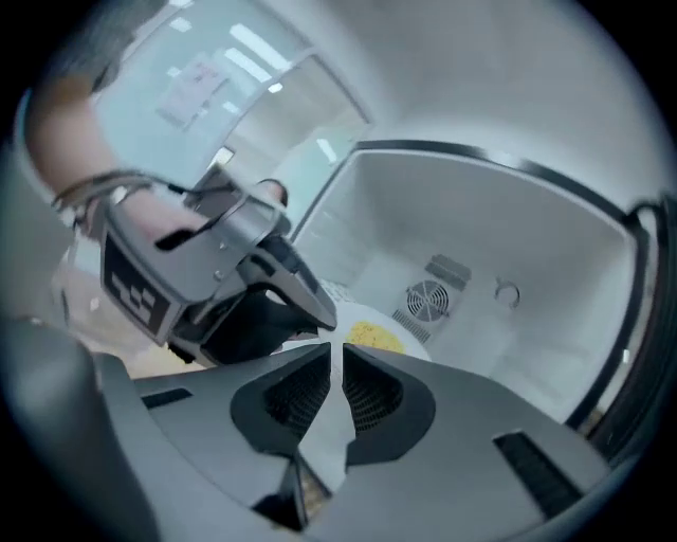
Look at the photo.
<question>Need depth of the surface at (337, 252) from the camera. Use inches. Return JSON.</question>
<answer>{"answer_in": 12.8}</answer>
<question>The surface at (441, 230) is how far from the camera? Use inches. Return JSON.</question>
<answer>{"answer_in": 10.9}</answer>
<question>Is the surface at (339, 282) more in the foreground than the surface at (310, 229)? Return JSON.</question>
<answer>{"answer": false}</answer>
<question>For this image, determine the depth of the surface at (400, 196). Use inches. Return JSON.</question>
<answer>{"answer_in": 10.5}</answer>
